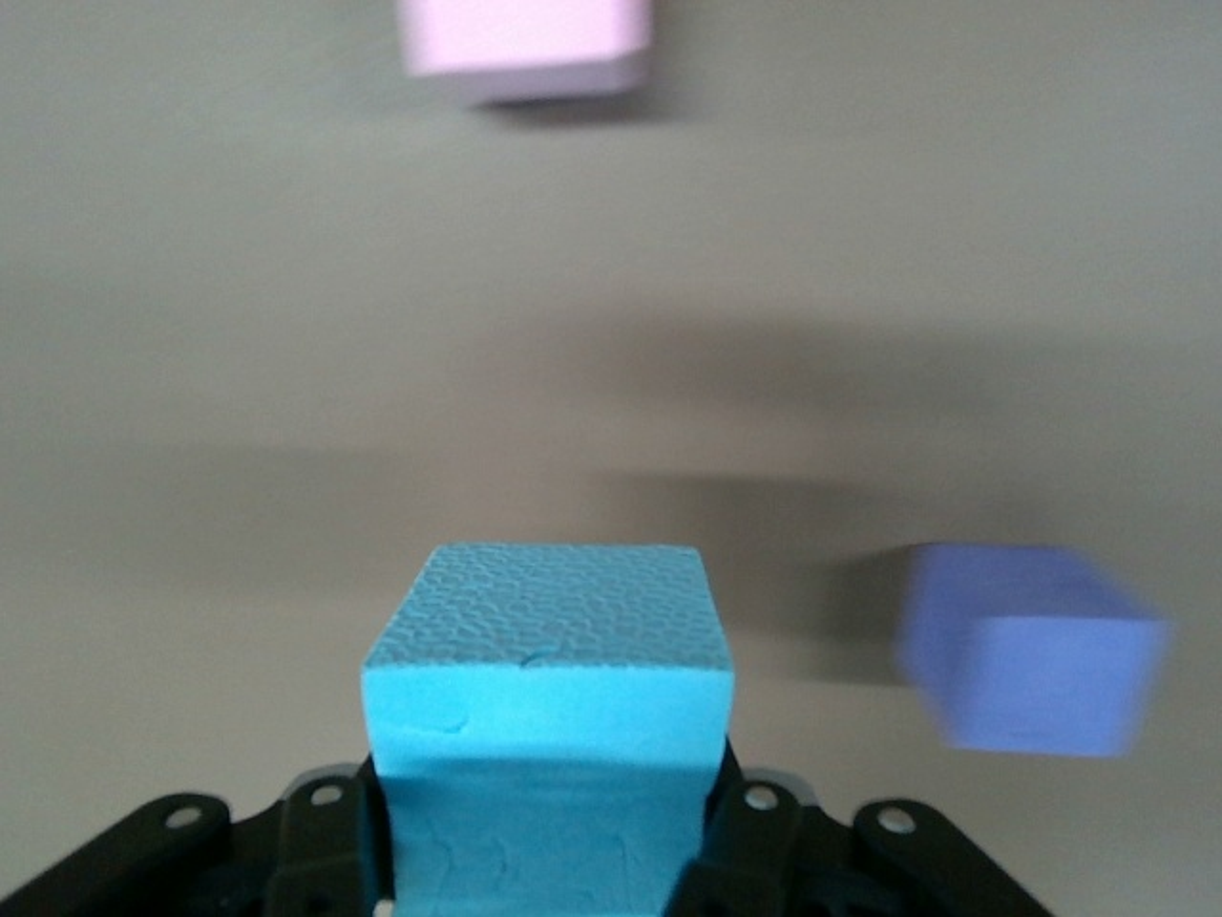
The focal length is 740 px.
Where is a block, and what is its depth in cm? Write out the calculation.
Pixel: (548, 682)
Edge pixels: (369, 730), (726, 730)
Span in the image = 726 - 369 = 357 px
True span ~ 5.6 cm
Distance = focal length * true span / span in the image = 740 * 5.6 / 357 = 11.6 cm
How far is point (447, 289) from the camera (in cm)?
29.2
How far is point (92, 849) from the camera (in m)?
0.10
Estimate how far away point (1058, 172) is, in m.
0.27
